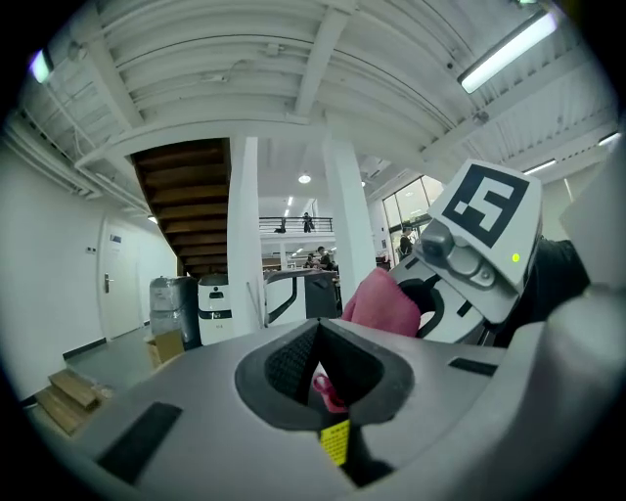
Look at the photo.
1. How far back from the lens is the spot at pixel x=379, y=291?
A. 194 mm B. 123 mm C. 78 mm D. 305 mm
B. 123 mm
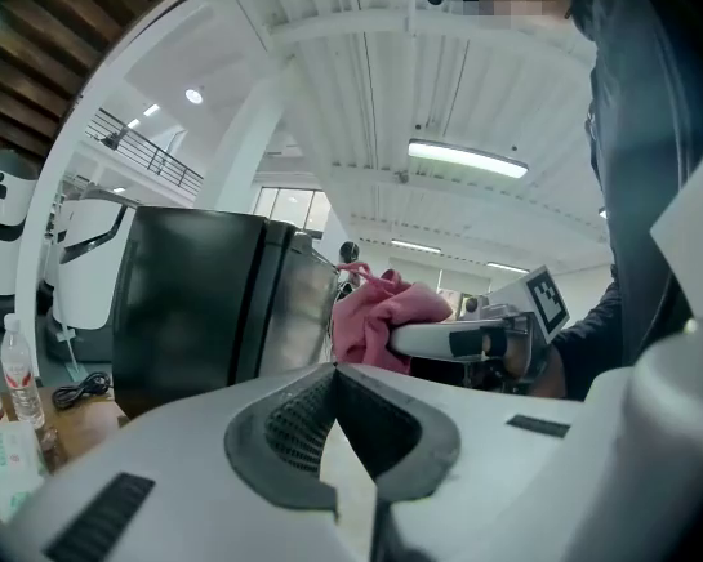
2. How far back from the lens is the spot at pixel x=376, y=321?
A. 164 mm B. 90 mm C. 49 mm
A. 164 mm
